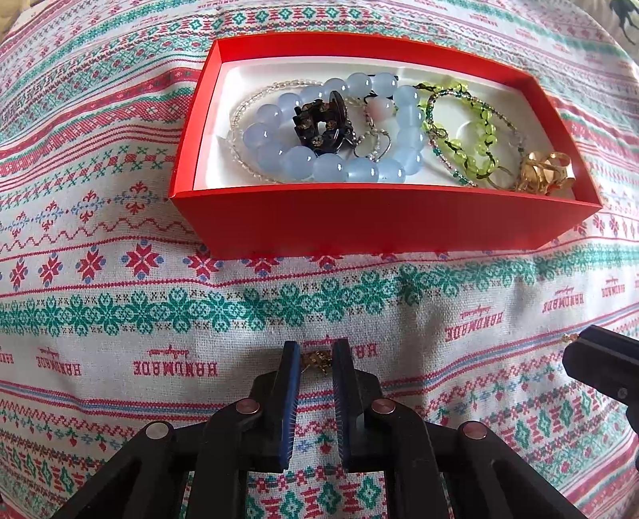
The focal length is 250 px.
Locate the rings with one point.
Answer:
(545, 172)

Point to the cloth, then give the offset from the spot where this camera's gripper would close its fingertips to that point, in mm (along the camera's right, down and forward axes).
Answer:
(120, 319), offset (-99, -9, -12)

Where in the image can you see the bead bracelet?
(328, 167)

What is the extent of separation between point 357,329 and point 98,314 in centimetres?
13.2

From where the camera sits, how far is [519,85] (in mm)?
131

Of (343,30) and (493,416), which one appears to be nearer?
(493,416)

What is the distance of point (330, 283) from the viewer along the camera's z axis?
0.136 metres

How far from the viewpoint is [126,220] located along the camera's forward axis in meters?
0.128

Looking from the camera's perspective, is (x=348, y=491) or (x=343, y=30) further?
(x=343, y=30)

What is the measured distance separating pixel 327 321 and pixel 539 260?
0.471ft

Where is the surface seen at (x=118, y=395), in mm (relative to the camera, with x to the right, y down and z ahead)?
(-102, 65, 112)

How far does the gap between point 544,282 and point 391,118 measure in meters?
0.139

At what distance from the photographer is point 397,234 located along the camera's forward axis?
121 millimetres

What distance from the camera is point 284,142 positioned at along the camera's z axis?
0.118m

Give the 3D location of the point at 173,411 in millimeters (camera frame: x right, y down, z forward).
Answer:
(-70, 69, 116)

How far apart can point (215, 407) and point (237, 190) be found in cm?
9.9

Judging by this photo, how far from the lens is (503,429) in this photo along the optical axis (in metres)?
0.127

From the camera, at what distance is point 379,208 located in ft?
0.328

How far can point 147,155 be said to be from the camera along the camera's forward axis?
0.469 ft
